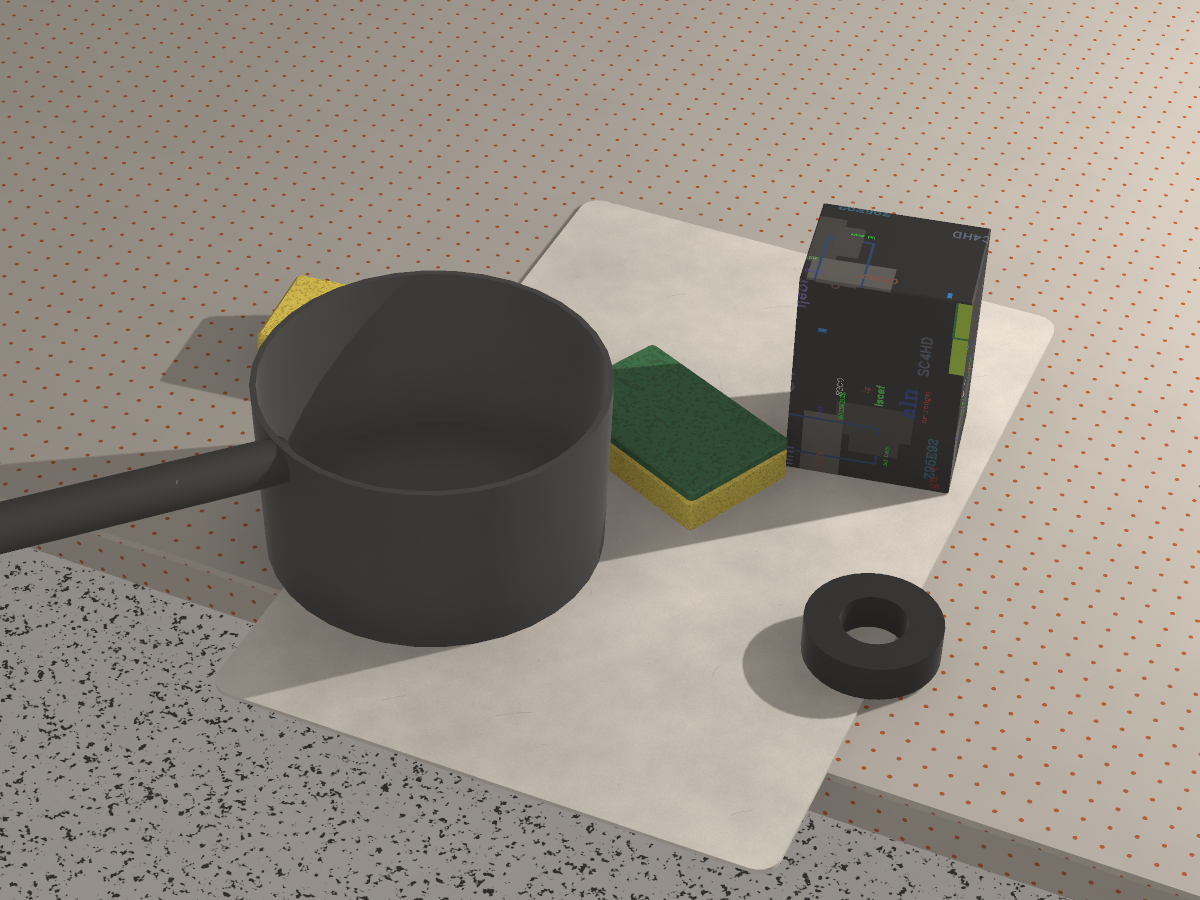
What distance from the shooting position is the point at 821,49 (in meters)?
1.730

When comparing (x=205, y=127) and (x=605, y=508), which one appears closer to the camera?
(x=605, y=508)

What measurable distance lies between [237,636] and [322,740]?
151 millimetres

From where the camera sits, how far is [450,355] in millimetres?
1406

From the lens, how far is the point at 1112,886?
1.220 m

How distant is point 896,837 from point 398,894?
104.0 centimetres

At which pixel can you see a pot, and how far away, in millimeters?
(409,424), 1430 millimeters

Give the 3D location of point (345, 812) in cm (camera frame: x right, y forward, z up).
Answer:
(-20.9, 230.8, -29.7)

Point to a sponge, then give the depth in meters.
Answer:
[687, 440], 1.391 meters

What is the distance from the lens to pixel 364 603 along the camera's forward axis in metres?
1.299

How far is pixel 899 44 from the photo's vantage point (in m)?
1.736

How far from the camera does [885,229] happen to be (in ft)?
4.505

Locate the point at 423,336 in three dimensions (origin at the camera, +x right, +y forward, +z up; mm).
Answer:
(-88, 1399, 56)

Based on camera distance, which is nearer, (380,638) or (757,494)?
(380,638)

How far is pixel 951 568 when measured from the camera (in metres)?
1.363

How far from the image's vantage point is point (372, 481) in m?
1.395

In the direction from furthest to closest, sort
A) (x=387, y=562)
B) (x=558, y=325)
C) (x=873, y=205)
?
(x=873, y=205) > (x=558, y=325) > (x=387, y=562)

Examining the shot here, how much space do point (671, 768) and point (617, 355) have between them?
301mm

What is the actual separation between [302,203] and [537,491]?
0.385 meters
